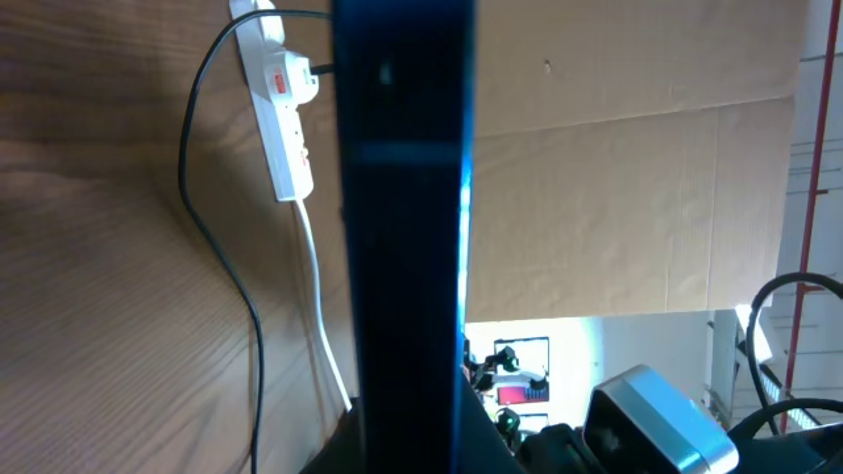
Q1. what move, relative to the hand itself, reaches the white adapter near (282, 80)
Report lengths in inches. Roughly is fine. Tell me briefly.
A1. It needs 6 inches to the left, 1 inch up and 15 inches forward.

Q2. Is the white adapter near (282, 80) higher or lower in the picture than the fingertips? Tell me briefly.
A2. In the picture, the white adapter near (282, 80) appears higher than the fingertips.

